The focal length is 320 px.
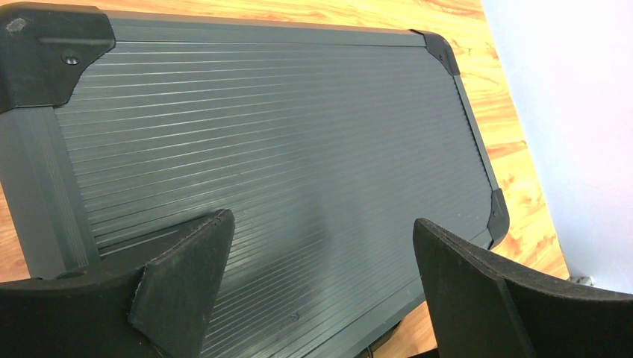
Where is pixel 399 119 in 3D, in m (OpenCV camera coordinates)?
(0.057, -0.046, 0.238)

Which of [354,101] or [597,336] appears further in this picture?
[354,101]

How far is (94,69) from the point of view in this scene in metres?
0.132

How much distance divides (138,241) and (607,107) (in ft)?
2.380

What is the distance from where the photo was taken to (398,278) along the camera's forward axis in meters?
0.206

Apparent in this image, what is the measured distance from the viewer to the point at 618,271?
588 mm

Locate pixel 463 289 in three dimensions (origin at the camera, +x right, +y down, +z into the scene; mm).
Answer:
(42, 32, 94)

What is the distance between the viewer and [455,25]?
0.523m

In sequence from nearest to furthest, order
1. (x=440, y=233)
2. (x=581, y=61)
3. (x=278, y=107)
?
(x=440, y=233)
(x=278, y=107)
(x=581, y=61)

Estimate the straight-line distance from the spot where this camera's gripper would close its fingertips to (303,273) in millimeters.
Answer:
36

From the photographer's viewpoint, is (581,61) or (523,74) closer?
(581,61)

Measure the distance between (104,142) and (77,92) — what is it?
22 mm

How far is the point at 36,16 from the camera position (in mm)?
123

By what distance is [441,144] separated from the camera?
0.859ft

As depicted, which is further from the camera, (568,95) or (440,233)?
(568,95)

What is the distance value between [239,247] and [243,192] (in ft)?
0.088

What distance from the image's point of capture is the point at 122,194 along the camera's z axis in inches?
5.09

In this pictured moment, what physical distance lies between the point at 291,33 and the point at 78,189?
0.141 m

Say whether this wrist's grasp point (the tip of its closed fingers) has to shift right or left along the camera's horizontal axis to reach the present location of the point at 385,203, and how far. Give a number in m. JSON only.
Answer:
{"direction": "right", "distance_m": 0.043}

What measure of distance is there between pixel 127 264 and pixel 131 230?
53 millimetres

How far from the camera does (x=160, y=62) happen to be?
5.81 inches

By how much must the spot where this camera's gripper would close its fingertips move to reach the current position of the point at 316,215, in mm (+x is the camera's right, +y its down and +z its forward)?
(-2, 0, 31)

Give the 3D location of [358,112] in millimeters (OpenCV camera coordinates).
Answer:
(24, -47, 216)

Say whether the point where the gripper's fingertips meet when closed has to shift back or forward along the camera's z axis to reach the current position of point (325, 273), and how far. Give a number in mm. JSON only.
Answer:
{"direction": "forward", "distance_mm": 27}

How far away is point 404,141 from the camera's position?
0.236 metres

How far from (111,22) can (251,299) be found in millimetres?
138

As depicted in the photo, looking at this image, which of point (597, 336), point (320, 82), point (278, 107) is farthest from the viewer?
point (320, 82)
